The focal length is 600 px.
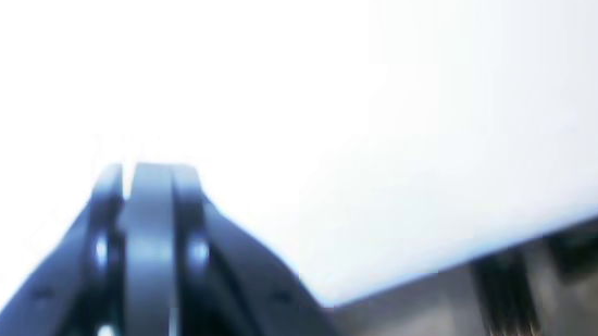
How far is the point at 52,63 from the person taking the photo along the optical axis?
0.470 feet

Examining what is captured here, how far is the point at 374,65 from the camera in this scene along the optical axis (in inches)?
7.35

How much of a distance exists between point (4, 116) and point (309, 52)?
0.085 metres

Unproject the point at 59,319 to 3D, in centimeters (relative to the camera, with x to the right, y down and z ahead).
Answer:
(-3.2, 2.0, 7.4)

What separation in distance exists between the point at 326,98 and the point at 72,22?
0.239 feet

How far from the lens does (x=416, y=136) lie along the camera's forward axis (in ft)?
0.627

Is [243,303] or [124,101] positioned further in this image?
[124,101]

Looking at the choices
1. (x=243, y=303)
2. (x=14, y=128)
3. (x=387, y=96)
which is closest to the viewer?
(x=243, y=303)

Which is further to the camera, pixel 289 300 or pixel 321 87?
pixel 321 87

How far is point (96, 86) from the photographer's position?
0.148 m

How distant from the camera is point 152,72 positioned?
15.5cm

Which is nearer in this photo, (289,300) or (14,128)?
(289,300)

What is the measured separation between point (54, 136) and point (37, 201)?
0.017 meters

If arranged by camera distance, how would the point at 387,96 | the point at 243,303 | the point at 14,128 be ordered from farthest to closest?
the point at 387,96 > the point at 14,128 > the point at 243,303

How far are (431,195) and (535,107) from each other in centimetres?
4.9

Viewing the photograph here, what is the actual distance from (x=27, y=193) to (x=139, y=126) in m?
0.033

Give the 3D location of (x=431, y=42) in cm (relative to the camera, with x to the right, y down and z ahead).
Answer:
(3.7, -3.6, 19.7)

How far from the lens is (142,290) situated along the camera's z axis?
88mm

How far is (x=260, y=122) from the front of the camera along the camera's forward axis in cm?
16.8

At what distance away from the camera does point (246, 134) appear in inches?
6.52

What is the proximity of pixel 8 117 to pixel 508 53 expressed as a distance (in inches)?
6.03

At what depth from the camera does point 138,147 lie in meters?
0.151

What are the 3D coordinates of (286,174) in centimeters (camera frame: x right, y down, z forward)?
(-0.4, 0.2, 17.0)
